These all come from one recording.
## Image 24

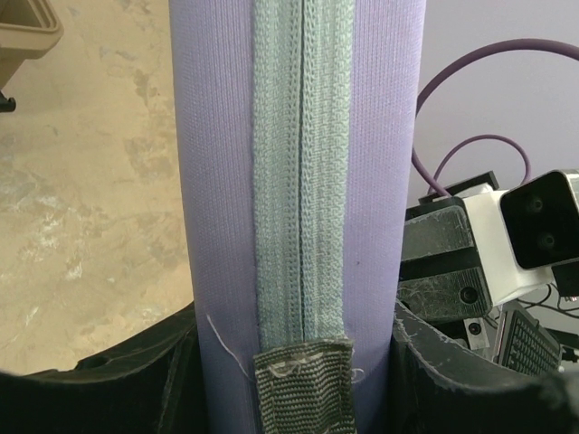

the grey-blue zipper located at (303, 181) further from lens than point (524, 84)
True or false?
false
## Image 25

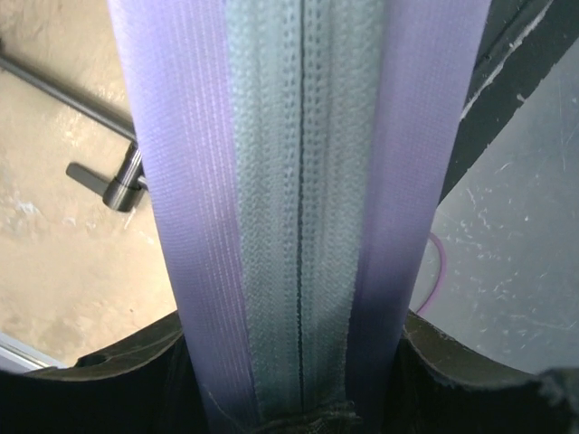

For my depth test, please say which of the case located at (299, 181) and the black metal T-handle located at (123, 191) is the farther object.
black metal T-handle
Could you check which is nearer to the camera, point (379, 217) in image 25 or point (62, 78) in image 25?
point (379, 217) in image 25
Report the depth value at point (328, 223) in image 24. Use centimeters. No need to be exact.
7
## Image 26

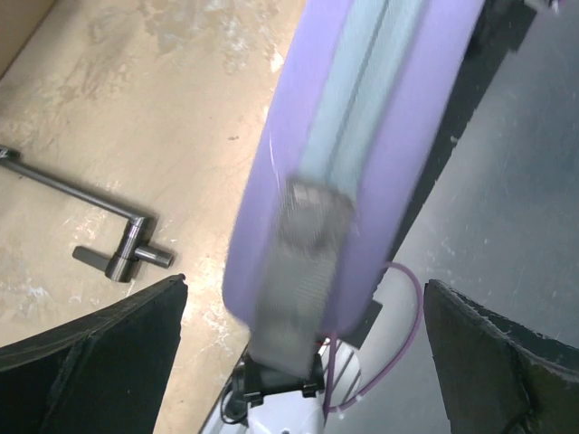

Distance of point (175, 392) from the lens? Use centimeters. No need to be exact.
50
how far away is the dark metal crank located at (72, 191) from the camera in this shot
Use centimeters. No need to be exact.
47
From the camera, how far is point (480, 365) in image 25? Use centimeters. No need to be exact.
7
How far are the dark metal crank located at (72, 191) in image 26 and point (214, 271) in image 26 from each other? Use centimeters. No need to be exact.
19
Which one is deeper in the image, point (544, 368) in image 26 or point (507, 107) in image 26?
point (507, 107) in image 26
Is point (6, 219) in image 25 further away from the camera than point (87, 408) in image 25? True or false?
true
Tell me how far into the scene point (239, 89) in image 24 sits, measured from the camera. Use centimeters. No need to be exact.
6
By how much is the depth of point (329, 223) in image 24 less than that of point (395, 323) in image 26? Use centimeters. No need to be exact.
43
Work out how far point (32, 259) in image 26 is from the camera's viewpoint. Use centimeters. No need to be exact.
50
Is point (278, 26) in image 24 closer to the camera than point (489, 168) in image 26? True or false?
true
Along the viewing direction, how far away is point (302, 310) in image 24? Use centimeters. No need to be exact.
7
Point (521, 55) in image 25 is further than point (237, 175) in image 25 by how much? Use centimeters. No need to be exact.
33
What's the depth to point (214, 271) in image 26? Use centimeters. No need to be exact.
50
